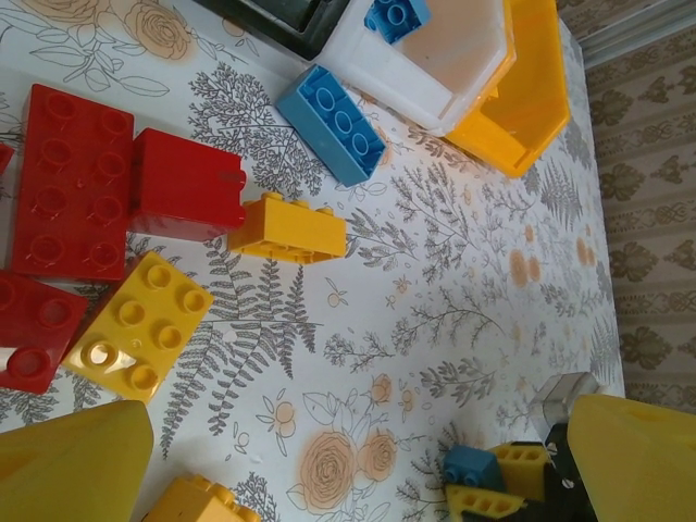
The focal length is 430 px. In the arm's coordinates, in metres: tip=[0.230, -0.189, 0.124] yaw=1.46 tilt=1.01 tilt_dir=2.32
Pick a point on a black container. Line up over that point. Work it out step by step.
Black container: pixel (300, 24)
Where the gripper would land: (159, 395)
Gap right in the picture ≈ 0.035 m
Gap up in the picture ≈ 0.174 m
Picture right, in the arm's axes = (cos(yaw), sin(yaw)) = (cos(1.46), sin(1.46)) = (0.111, 0.994)
Picture up, in the arm's axes = (-sin(yaw), cos(yaw)) = (-0.994, 0.111)
Move = gap right × picture right + gap up × picture up = 0.035 × (0.111, 0.994) + 0.174 × (-0.994, 0.111) = (-0.169, 0.054) m
Goal = tip + move = (0.230, -0.189) + (-0.169, 0.054) = (0.061, -0.135) m
Length of the move = √((-0.169)² + 0.054²) = 0.177 m
Already lined up (within 0.02 m)? 0.177 ≥ 0.02, so no
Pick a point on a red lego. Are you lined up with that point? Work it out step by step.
Red lego: pixel (71, 223)
Where the gripper would land: (159, 395)
Gap right in the picture ≈ -0.043 m
Gap up in the picture ≈ 0.058 m
Picture right, in the arm's axes = (cos(yaw), sin(yaw)) = (cos(1.46), sin(1.46)) = (0.111, 0.994)
Picture up, in the arm's axes = (-sin(yaw), cos(yaw)) = (-0.994, 0.111)
Move = gap right × picture right + gap up × picture up = -0.043 × (0.111, 0.994) + 0.058 × (-0.994, 0.111) = (-0.062, -0.036) m
Goal = tip + move = (0.230, -0.189) + (-0.062, -0.036) = (0.168, -0.225) m
Length of the move = √((-0.062)² + (-0.036)²) = 0.072 m
Lined up (within 0.02 m)? 0.072 ≥ 0.02, so no
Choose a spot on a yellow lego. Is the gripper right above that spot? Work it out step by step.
Yellow lego: pixel (136, 337)
Where the gripper would land: (159, 395)
Gap right in the picture ≈ -0.017 m
Gap up in the picture ≈ 0.021 m
Picture right, in the arm's axes = (cos(yaw), sin(yaw)) = (cos(1.46), sin(1.46)) = (0.111, 0.994)
Picture up, in the arm's axes = (-sin(yaw), cos(yaw)) = (-0.994, 0.111)
Move = gap right × picture right + gap up × picture up = -0.017 × (0.111, 0.994) + 0.021 × (-0.994, 0.111) = (-0.023, -0.015) m
Goal = tip + move = (0.230, -0.189) + (-0.023, -0.015) = (0.207, -0.204) m
Length of the move = √((-0.023)² + (-0.015)²) = 0.027 m
Lined up (within 0.02 m)? 0.027 ≥ 0.02, so no
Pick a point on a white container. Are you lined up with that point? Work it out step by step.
White container: pixel (450, 60)
Where the gripper would land: (159, 395)
Gap right in the picture ≈ 0.162 m
Gap up in the picture ≈ 0.221 m
Picture right, in the arm's axes = (cos(yaw), sin(yaw)) = (cos(1.46), sin(1.46)) = (0.111, 0.994)
Picture up, in the arm's axes = (-sin(yaw), cos(yaw)) = (-0.994, 0.111)
Move = gap right × picture right + gap up × picture up = 0.162 × (0.111, 0.994) + 0.221 × (-0.994, 0.111) = (-0.202, 0.186) m
Goal = tip + move = (0.230, -0.189) + (-0.202, 0.186) = (0.028, -0.003) m
Length of the move = √((-0.202)² + 0.186²) = 0.275 m
Lined up (within 0.02 m)? 0.275 ≥ 0.02, so no
